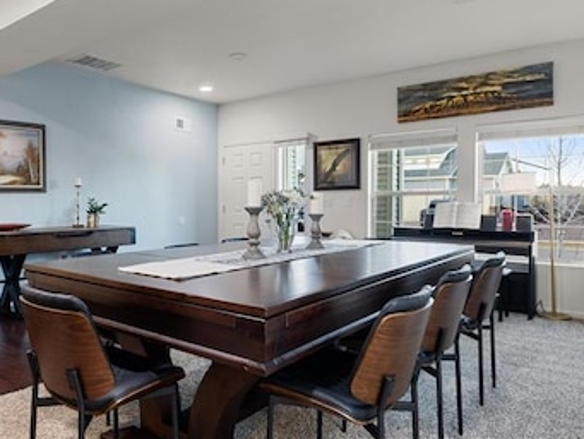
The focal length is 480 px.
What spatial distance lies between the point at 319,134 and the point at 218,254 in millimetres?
4084

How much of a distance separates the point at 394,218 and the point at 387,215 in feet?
0.31

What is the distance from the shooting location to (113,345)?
2.17 metres

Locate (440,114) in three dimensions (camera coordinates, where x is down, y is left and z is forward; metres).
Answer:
(-1.17, -1.58, 5.70)

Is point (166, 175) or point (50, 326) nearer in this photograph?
point (50, 326)

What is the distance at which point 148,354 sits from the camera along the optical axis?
2.05 meters

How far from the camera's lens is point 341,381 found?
189cm

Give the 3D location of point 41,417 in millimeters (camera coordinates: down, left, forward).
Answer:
(1022, 1287, 2328)

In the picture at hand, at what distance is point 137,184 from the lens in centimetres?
603

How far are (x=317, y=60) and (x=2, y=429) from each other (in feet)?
14.8

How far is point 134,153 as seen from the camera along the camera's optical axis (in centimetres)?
596

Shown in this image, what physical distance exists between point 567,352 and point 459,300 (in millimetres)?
2200

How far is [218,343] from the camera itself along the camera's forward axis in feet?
5.13

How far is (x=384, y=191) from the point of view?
6.32 m

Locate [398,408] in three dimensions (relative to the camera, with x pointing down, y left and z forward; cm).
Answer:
(68, -36, 186)

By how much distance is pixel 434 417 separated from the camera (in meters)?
2.70

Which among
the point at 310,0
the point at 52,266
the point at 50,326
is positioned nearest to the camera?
the point at 50,326

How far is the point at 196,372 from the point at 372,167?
12.8ft

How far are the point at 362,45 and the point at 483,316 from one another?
118 inches

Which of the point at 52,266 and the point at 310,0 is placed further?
the point at 310,0

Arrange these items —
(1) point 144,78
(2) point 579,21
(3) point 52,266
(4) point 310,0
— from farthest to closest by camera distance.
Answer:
(1) point 144,78 → (2) point 579,21 → (4) point 310,0 → (3) point 52,266

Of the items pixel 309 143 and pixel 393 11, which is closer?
pixel 393 11

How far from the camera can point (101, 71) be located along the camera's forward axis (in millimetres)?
5285
